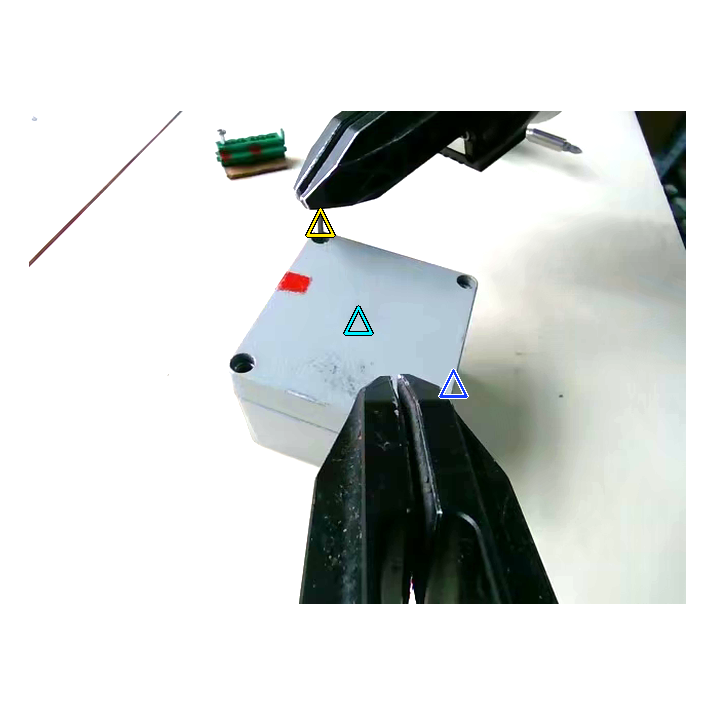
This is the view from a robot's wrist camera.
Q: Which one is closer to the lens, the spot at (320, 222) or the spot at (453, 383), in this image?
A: the spot at (453, 383)
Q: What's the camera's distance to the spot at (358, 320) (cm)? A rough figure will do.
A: around 15cm
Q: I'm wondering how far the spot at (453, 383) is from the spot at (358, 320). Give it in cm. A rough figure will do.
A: around 4cm
